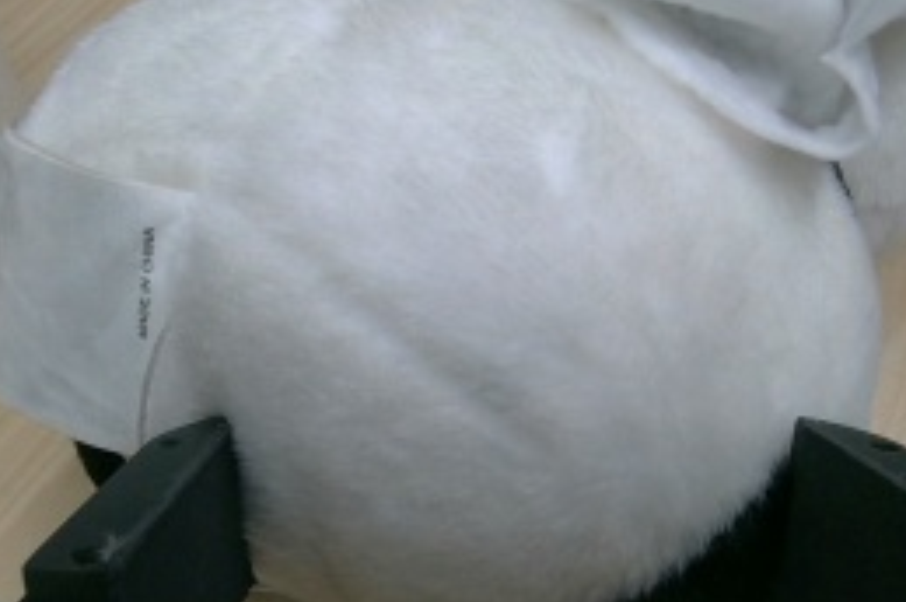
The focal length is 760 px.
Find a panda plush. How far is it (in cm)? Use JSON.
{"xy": [466, 232], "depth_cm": 8.0}
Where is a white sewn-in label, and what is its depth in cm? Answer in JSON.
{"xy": [64, 239], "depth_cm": 9.5}
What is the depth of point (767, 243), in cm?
9.2
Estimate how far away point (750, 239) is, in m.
0.096
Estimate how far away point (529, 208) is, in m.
0.081
